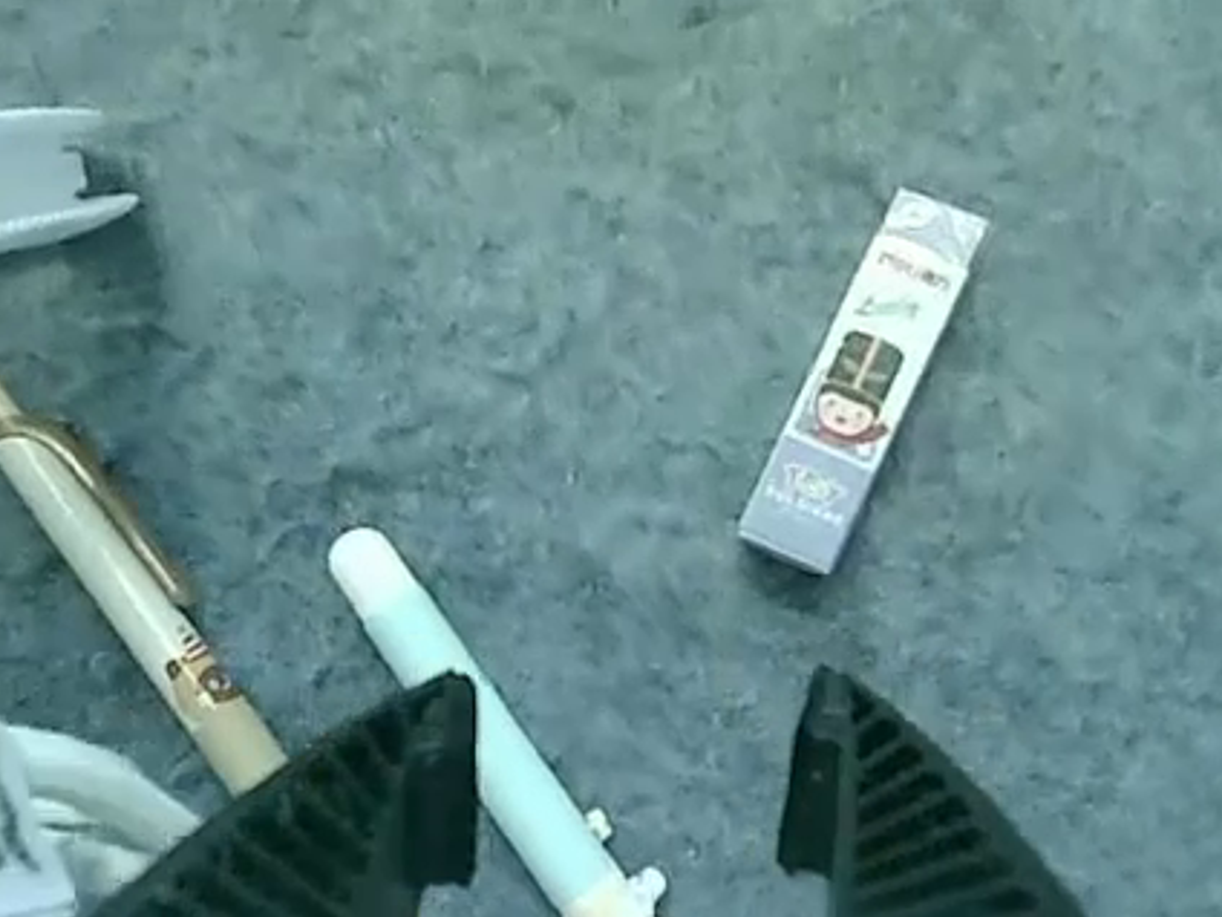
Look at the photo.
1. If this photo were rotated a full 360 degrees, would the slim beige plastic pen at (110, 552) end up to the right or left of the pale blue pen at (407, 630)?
left
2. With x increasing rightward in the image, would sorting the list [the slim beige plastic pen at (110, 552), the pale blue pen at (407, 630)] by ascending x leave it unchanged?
yes
